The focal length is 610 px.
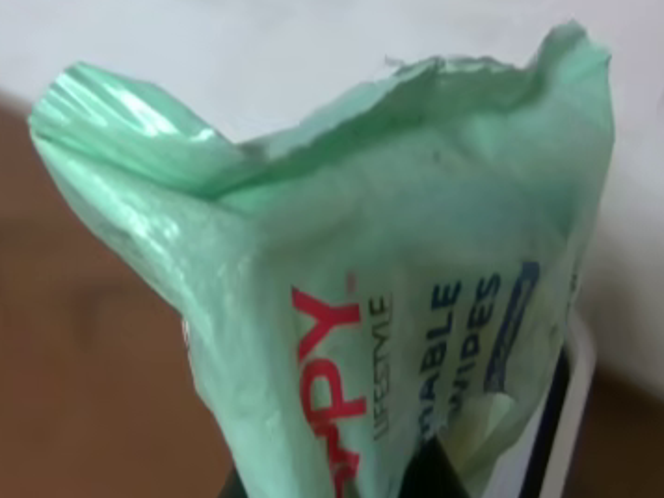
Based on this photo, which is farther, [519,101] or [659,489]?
[659,489]

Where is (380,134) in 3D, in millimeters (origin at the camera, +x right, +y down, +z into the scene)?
(6, -14, 74)

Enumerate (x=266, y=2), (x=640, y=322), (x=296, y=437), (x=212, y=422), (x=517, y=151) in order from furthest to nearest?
(x=212, y=422) → (x=640, y=322) → (x=266, y=2) → (x=517, y=151) → (x=296, y=437)

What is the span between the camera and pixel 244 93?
299 millimetres

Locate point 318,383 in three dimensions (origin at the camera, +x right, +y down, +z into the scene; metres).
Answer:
(-0.001, 0.014, 0.062)

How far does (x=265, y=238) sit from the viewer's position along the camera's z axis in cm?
6.0

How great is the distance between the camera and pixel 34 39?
0.357 metres

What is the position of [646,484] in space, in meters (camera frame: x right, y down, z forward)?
(0.151, 0.113, 0.292)

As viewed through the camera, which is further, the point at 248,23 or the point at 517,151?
the point at 248,23

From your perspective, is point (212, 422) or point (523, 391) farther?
point (212, 422)

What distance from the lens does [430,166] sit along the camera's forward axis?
7.4 centimetres

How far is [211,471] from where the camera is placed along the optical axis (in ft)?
0.947

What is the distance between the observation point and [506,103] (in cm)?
8.5

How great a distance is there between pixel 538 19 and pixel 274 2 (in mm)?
110

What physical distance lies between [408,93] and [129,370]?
0.923 ft

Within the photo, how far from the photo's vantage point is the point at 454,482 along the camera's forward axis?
0.069m

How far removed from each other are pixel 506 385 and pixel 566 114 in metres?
0.041

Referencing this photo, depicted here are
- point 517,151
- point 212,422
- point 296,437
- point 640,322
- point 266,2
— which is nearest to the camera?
point 296,437

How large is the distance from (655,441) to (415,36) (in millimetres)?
233

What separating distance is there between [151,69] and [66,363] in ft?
0.538

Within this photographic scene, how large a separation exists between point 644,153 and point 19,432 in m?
0.305

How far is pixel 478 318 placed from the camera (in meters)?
0.078

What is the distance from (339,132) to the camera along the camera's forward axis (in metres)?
0.071
